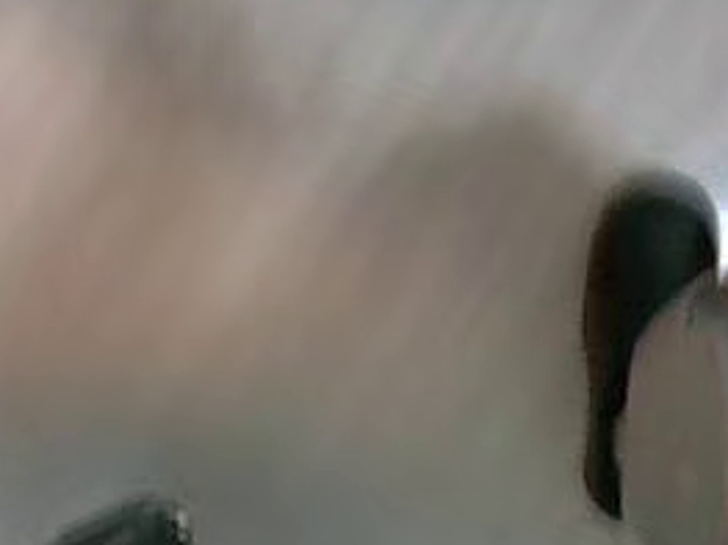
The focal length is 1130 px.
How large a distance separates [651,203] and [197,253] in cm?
23.1

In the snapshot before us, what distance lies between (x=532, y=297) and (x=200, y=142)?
0.186m

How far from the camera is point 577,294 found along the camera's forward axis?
58.3 centimetres

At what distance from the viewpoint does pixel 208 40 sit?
1.865 ft

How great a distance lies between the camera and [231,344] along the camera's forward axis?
1.947ft

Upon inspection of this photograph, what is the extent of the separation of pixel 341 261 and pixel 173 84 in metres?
0.121

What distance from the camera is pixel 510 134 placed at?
0.568 metres

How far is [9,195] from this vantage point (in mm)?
592

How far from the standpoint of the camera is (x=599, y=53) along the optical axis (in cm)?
55.9

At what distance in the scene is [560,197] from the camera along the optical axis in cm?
57.4

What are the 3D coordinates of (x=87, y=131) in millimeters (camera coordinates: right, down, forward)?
(-139, -70, 582)

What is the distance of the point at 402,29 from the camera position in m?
0.561

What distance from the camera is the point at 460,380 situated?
1.940 feet

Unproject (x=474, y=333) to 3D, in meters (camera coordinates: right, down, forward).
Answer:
(0.058, 0.032, 0.587)

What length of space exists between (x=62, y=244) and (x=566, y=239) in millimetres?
260

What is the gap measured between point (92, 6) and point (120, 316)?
155mm

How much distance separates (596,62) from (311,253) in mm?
172

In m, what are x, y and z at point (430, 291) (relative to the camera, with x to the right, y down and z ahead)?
(0.034, 0.011, 0.584)
